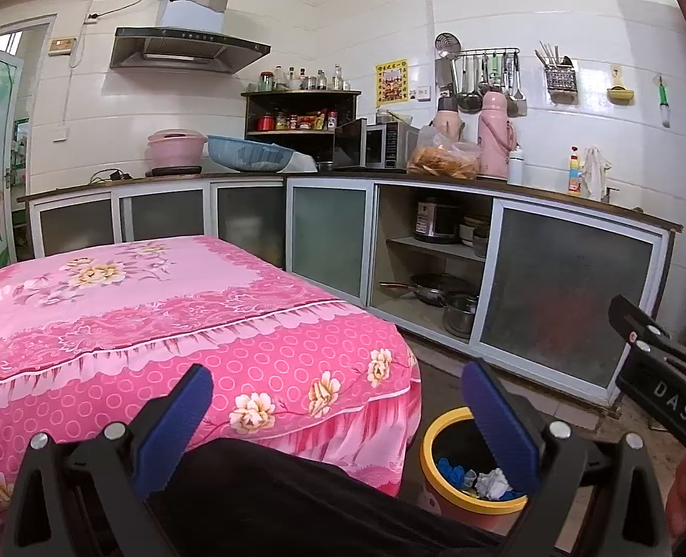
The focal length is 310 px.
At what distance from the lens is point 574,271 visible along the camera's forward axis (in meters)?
0.762

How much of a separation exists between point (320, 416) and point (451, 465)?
0.495 meters

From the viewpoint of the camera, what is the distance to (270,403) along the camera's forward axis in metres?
0.263

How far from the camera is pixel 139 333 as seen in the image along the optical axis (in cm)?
29.2

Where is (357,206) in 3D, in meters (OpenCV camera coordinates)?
(0.065, -0.314, 1.333)

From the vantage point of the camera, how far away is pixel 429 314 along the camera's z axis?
1376 millimetres

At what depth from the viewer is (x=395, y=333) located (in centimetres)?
40.5

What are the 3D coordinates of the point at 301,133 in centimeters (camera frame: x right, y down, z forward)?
(-29.5, -102.9, 202.7)

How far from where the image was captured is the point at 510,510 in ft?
1.107

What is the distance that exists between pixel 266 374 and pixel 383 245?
1153mm

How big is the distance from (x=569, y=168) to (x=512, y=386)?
99.8cm

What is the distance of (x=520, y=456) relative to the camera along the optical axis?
2.50 inches

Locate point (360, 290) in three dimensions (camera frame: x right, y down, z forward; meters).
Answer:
(0.081, 0.057, 1.424)

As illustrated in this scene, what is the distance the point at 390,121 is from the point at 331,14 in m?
1.402

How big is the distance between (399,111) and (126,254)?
1.680 m

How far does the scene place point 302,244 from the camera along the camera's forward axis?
167.0 centimetres

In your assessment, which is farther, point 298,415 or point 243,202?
point 243,202

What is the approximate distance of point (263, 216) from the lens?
1.669 metres

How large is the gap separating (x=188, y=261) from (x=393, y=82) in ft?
5.616

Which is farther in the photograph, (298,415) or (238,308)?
(238,308)

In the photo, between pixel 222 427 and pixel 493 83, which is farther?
pixel 493 83

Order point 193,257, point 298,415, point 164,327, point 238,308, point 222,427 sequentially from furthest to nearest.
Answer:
point 193,257 → point 238,308 → point 164,327 → point 298,415 → point 222,427

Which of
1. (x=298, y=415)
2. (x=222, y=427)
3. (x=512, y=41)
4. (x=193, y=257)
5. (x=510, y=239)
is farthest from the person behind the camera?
(x=512, y=41)
